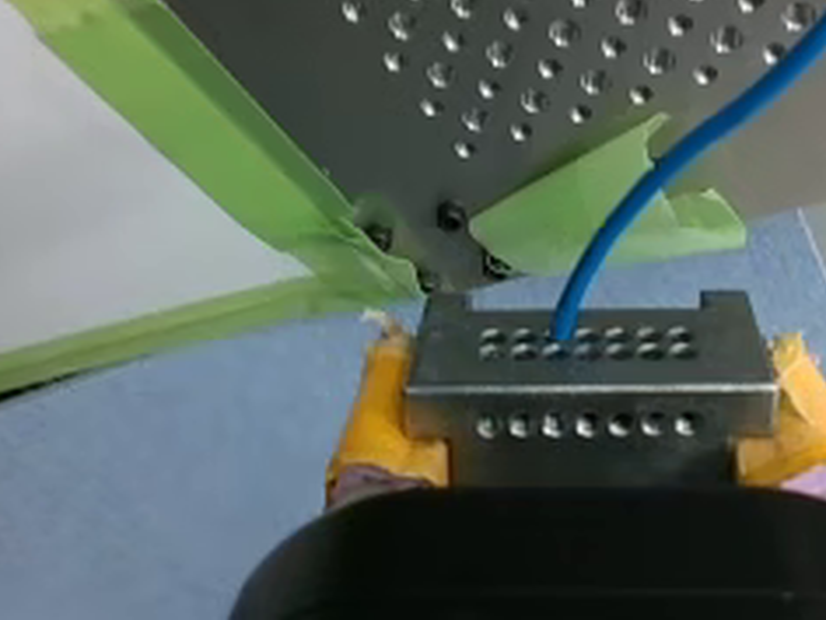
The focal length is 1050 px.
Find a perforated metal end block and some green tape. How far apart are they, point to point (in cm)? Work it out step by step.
Perforated metal end block: pixel (621, 404), depth ~ 11.5 cm
Green tape: pixel (533, 229), depth ~ 35.7 cm
Difference across the image ~ 2.6 cm
Depth difference = 35.7 - 11.5 = 24.2 cm
Distance = sqrt(difference across the image**2 + depth difference**2) = sqrt(2.6**2 + 24.2**2) = 24.3 cm
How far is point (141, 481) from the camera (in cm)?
50.5
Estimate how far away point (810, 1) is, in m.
0.28
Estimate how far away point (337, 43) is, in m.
0.30
